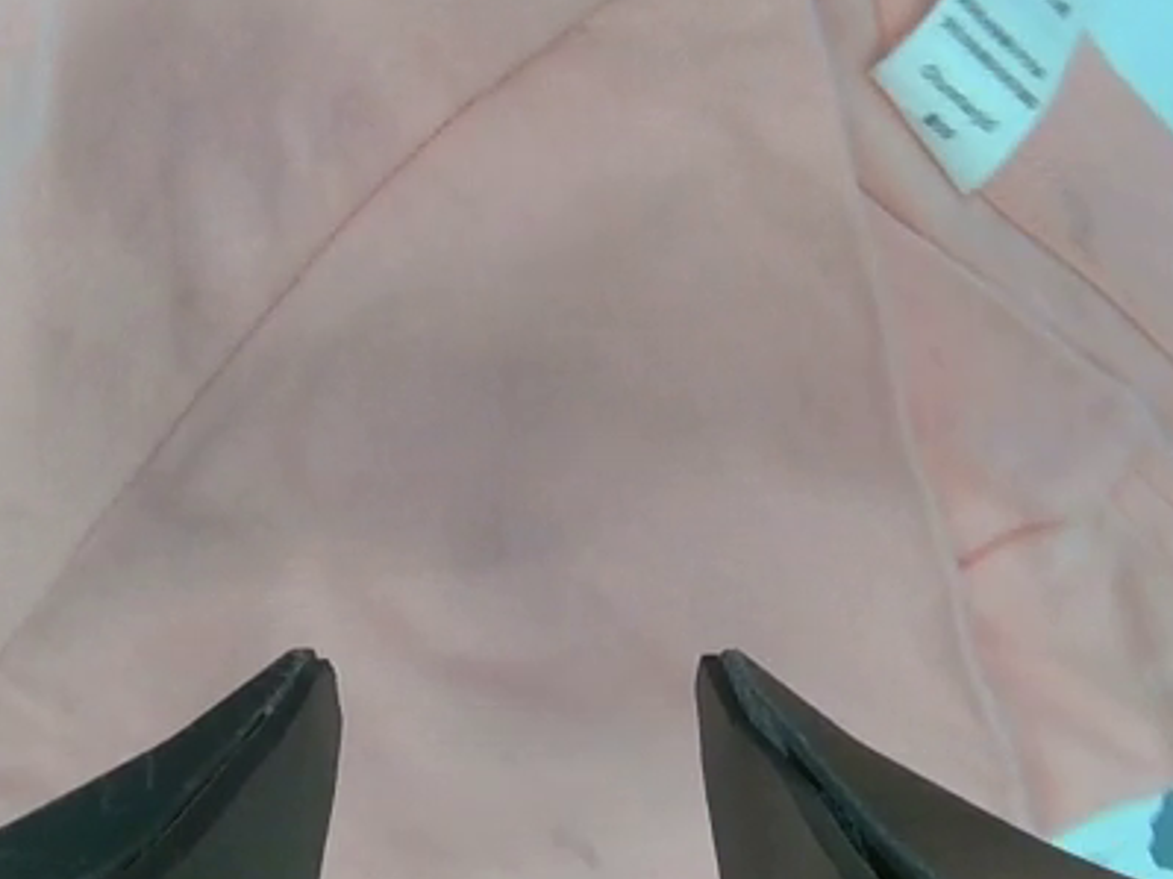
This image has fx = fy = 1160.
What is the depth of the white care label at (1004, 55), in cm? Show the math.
Actual size ≈ 2.4 cm
Endpoints: (933, 6), (1054, 90)
Apparent size = √((1054 − 933)² + (90 − 6)²) = 147 px
Distance from the camera = focal length × actual size ÷ apparent size = 1160 × 2.4 ÷ 147 = 18.9 cm
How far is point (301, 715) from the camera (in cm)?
12.5
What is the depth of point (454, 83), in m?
0.177
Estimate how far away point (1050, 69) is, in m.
0.182
